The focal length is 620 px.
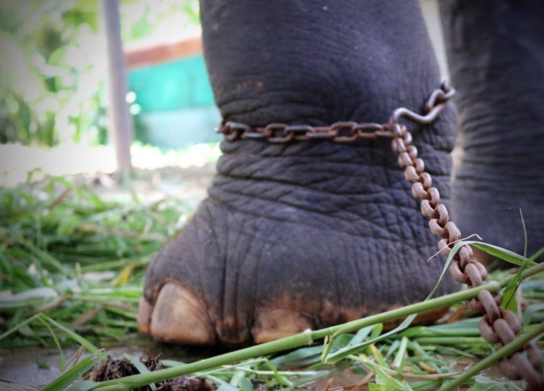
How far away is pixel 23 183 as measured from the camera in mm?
2902

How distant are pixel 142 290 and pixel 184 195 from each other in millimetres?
1964

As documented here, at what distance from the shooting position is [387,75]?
1.02 m

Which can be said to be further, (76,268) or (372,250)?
(76,268)

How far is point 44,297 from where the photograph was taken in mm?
1225

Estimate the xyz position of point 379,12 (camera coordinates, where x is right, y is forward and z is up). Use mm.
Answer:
(178, 1029, 303)

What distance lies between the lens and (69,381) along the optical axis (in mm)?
606

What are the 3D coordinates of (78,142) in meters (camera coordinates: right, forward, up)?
(-1.74, 5.57, 0.48)

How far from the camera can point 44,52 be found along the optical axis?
483cm

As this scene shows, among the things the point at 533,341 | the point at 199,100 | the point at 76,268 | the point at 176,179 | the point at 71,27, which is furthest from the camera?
the point at 199,100

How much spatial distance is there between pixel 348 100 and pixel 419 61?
16 cm

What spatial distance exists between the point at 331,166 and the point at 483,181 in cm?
73

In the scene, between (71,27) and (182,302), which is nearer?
(182,302)

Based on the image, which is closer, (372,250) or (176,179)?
(372,250)

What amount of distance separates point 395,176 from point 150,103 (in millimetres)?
6664

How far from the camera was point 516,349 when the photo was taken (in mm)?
470

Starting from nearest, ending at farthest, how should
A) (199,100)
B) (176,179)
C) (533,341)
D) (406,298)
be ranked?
(533,341) → (406,298) → (176,179) → (199,100)

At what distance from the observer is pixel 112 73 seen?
203 inches

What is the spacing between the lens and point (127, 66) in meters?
7.84

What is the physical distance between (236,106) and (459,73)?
0.85 m

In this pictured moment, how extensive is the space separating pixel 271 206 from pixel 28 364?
1.50 feet

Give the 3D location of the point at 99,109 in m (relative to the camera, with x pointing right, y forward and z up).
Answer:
(-1.87, 6.73, 0.93)

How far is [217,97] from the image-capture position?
3.67ft
